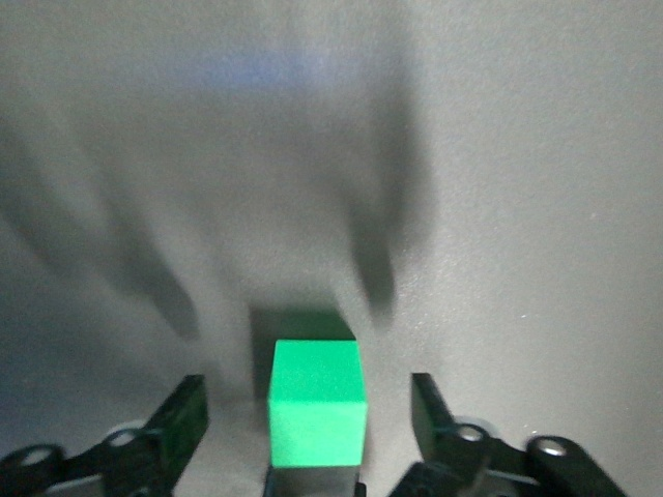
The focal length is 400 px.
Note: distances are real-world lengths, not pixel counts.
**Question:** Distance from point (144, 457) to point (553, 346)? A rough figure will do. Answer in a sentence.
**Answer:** Point (553, 346) and point (144, 457) are 162 mm apart.

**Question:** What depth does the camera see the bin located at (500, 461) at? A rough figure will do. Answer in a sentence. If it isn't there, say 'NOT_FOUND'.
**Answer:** NOT_FOUND

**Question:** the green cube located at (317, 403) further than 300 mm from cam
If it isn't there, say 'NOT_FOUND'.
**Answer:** No

